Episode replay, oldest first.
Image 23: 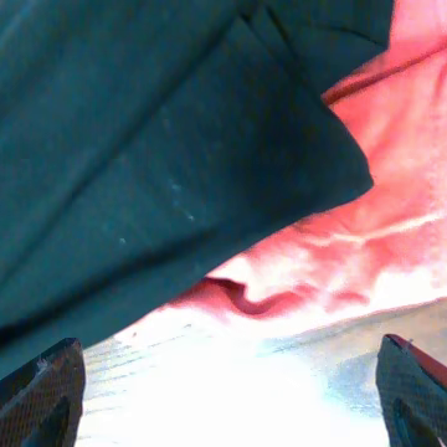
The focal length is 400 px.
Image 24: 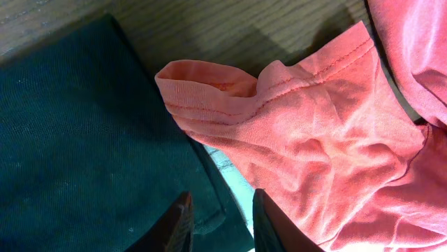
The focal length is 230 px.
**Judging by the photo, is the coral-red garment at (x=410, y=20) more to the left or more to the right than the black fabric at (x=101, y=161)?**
right

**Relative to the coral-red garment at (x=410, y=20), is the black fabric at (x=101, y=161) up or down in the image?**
down

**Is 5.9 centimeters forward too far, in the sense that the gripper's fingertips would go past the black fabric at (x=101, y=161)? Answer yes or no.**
yes

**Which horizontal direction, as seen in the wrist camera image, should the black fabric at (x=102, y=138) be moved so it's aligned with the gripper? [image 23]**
right

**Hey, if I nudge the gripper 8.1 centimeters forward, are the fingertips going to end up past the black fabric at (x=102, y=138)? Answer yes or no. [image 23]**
no

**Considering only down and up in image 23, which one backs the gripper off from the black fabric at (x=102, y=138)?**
down

